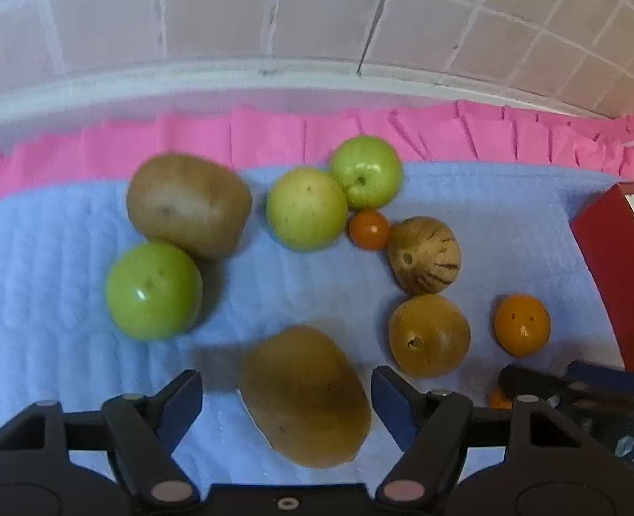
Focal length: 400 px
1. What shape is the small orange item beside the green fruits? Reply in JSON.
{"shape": "round"}
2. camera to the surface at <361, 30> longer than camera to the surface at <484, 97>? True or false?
false
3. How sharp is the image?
Slightly soft and grainy
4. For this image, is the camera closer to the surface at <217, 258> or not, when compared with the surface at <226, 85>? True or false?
true
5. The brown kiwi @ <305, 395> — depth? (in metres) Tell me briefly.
It's 0.150 m away.
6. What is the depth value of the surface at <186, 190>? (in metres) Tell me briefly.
I'd estimate 0.184 m.
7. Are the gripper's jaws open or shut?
The gripper's jaws are open.
